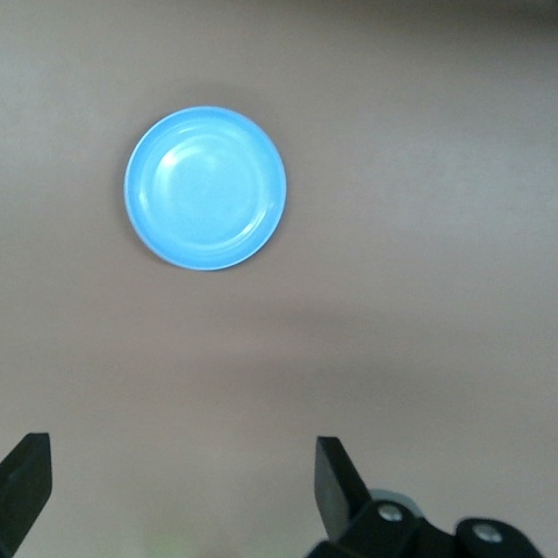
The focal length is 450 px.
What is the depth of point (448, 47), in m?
0.57
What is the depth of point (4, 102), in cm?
54.4
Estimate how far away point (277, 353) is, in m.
0.63
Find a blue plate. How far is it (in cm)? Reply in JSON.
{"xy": [205, 188], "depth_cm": 57.5}
